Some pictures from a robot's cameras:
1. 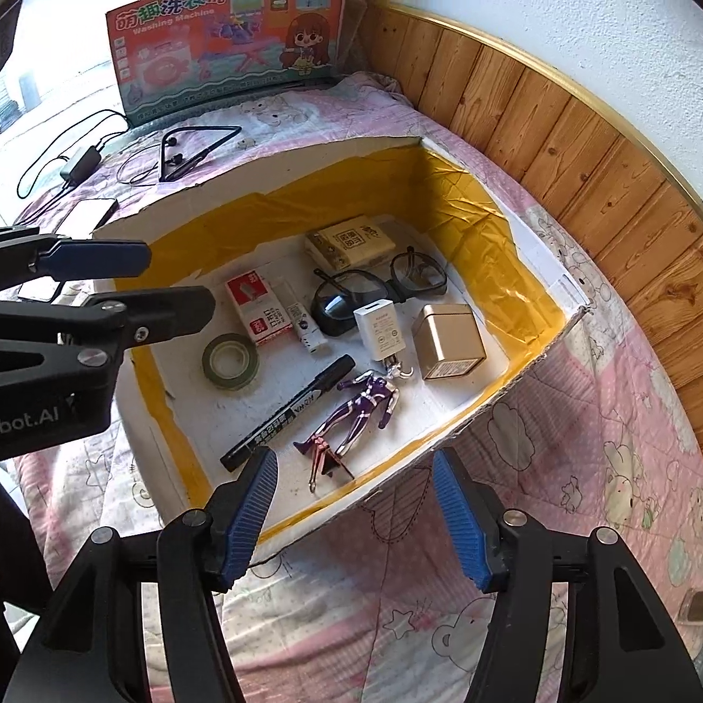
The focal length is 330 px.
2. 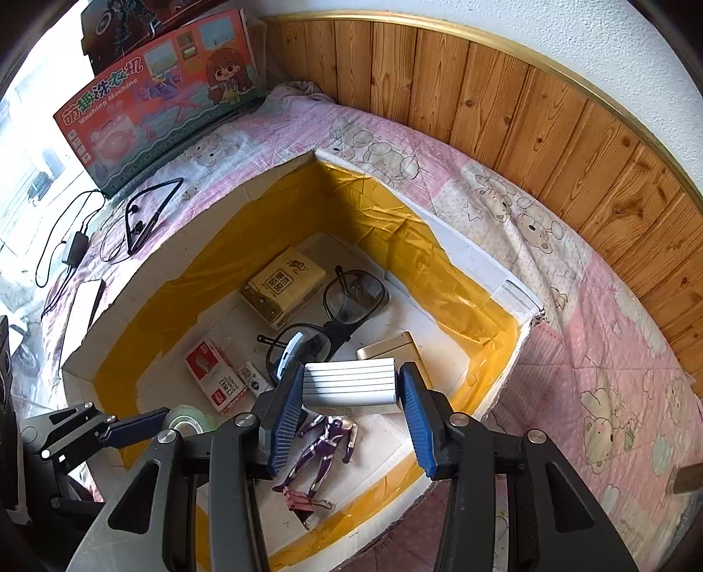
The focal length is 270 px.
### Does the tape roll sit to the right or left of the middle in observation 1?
left

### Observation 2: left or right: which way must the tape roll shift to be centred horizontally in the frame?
right

